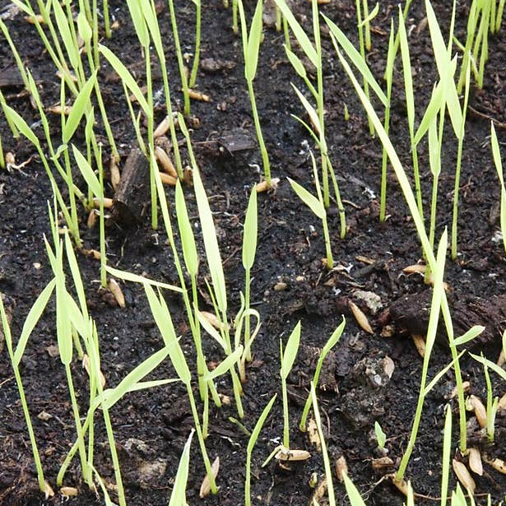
Grasp planning: width of the piece of bark seen at (132,191)?

A grasp on the piece of bark seen at (132,191) requires a jaw opening of about 1.0 cm.

Along whichever side is longest, how long is the piece of bark seen at (132,191)?

The actual length of the piece of bark seen at (132,191) is close to 2.5 cm.

Camera-to-piece of bark seen at (132,191) range?

The distance between the lens and the piece of bark seen at (132,191) is 56.9 cm.

